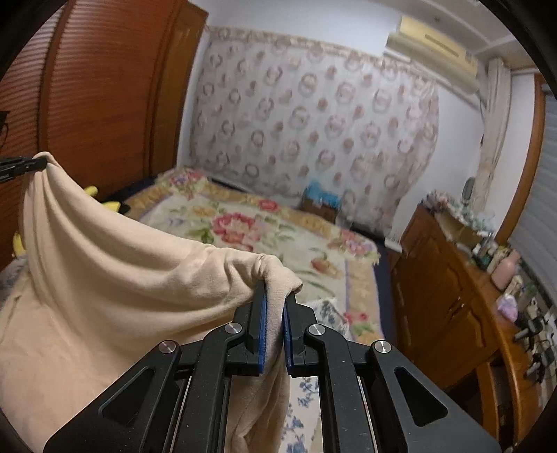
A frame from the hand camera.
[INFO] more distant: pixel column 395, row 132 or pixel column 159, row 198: Pixel column 395, row 132.
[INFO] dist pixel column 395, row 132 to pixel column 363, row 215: 81.6 centimeters.
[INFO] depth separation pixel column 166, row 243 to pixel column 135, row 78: 62.2 centimeters.
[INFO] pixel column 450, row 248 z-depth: 102.1 centimeters.
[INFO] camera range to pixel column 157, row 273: 12.6 centimeters.
